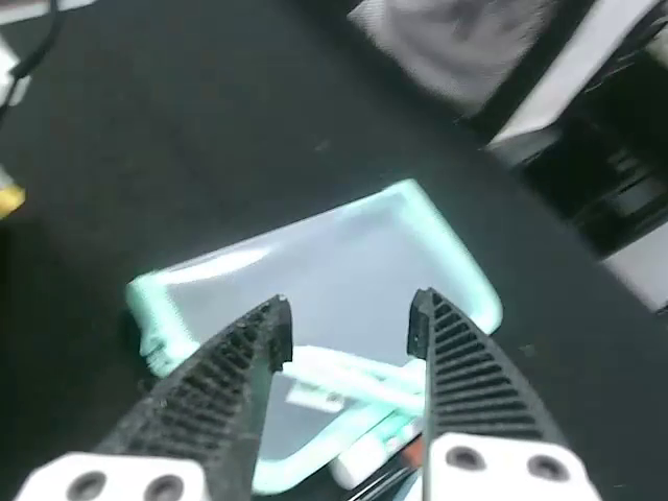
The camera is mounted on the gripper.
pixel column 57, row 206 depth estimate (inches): 10.3
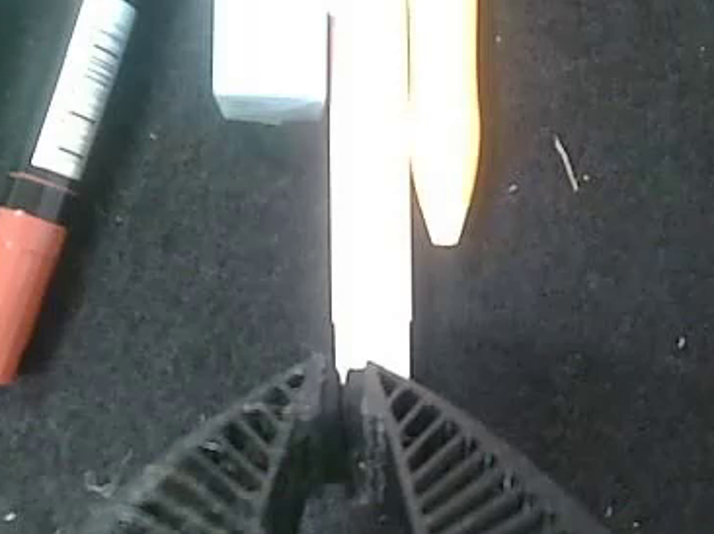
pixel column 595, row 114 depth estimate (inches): 5.7
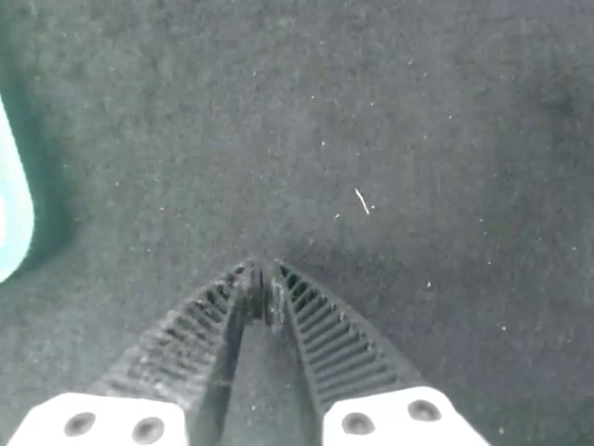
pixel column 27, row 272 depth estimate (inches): 5.5
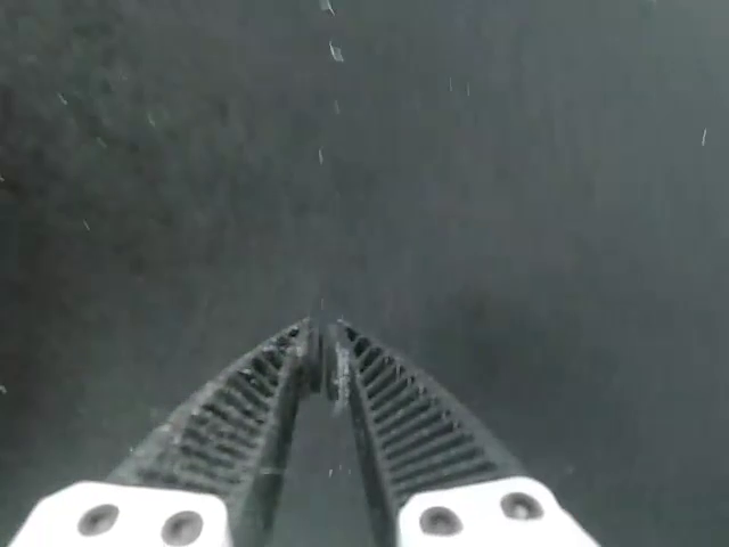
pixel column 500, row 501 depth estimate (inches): 3.1
